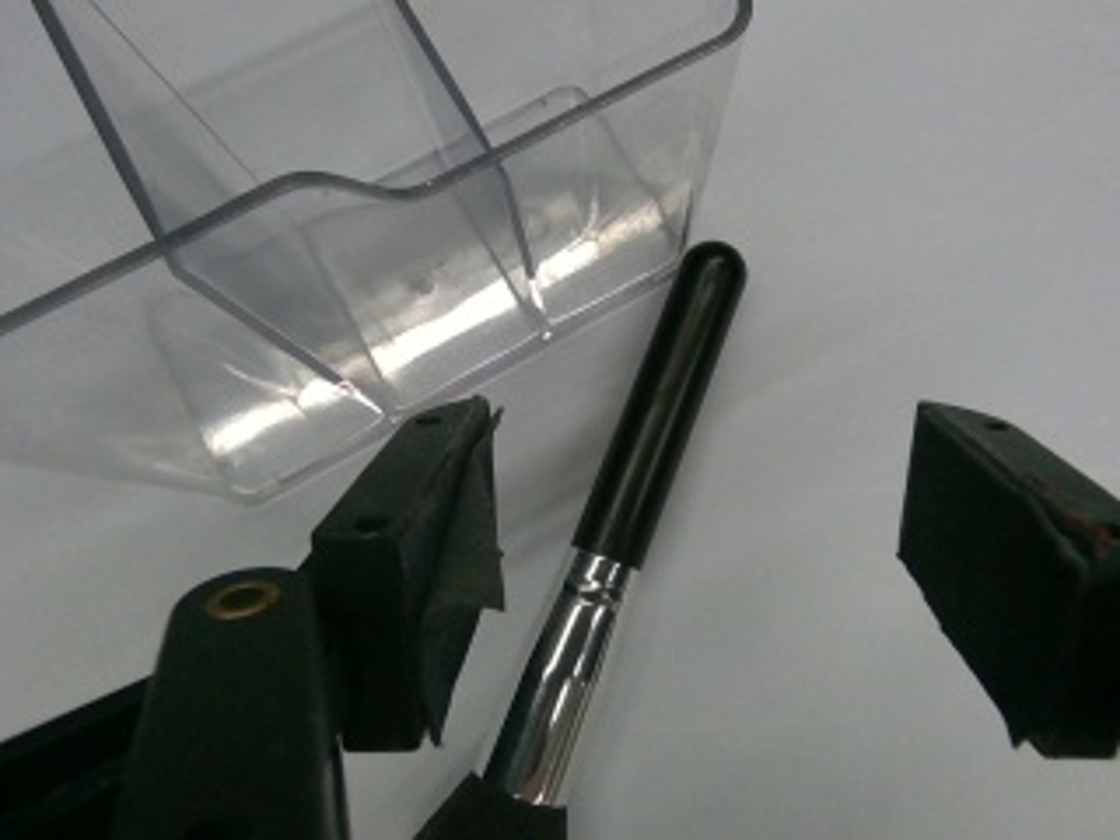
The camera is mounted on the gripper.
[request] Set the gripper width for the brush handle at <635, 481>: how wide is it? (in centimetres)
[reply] 1.5 centimeters.
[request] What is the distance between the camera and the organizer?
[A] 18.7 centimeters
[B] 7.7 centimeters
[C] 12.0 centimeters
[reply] C
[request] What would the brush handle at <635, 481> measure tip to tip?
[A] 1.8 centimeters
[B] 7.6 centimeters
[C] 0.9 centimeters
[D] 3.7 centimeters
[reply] B
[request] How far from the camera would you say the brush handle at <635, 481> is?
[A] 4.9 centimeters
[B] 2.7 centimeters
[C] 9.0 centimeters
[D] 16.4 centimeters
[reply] D
